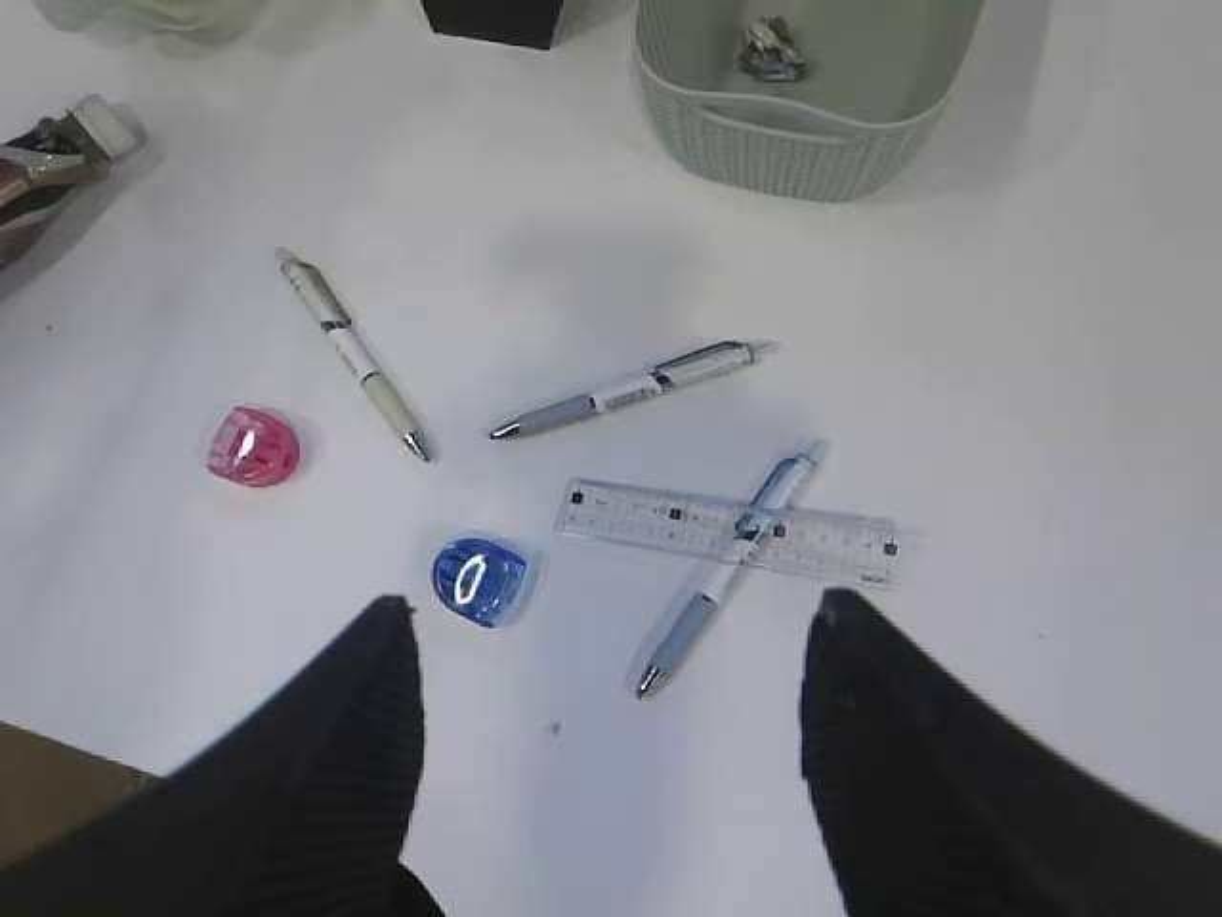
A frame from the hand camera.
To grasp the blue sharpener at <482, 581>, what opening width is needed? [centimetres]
4.7
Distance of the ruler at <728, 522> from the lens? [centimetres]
44.7
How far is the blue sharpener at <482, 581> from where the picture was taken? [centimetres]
43.5
